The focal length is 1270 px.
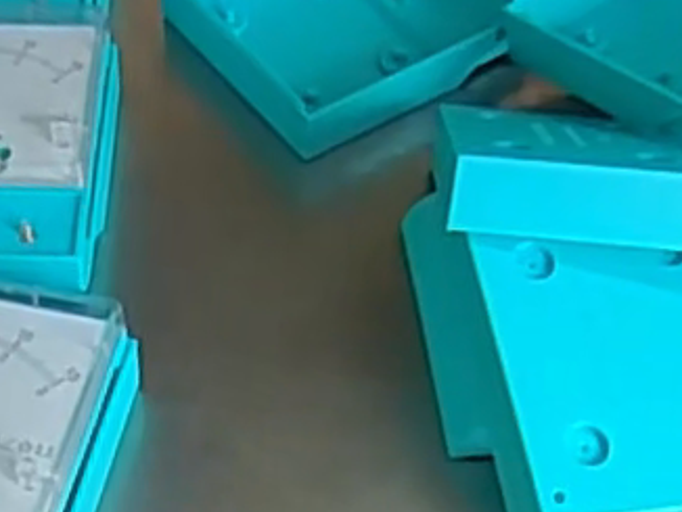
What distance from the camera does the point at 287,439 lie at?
1.287 feet

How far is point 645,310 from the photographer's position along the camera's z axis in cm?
38.9

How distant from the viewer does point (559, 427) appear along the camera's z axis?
36.4 cm

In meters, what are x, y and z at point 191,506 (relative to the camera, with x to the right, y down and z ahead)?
(-0.045, 0.076, 0.375)

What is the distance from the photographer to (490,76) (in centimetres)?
52.4

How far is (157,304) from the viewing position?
428mm

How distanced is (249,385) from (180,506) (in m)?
0.049

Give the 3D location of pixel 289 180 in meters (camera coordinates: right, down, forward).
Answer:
(-0.020, -0.028, 0.486)

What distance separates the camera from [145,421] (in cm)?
39.5

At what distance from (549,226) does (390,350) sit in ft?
0.223

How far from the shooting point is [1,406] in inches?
14.08

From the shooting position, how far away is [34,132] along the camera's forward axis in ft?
1.411

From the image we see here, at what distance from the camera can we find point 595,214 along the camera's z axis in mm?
387

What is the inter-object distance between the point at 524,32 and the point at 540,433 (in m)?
0.182

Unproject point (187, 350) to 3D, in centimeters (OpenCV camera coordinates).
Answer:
(-5.0, 3.1, 41.3)
